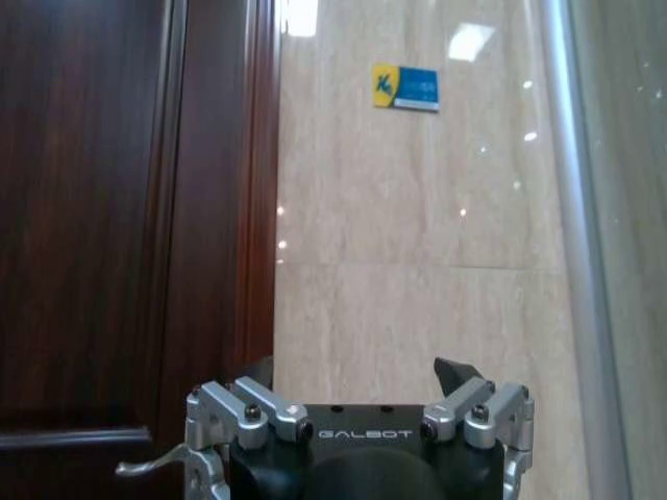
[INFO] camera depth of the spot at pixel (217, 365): 570 mm
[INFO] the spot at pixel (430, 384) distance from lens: 592 mm
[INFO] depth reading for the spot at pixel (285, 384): 552 mm
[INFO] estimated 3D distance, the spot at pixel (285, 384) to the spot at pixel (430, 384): 252 mm
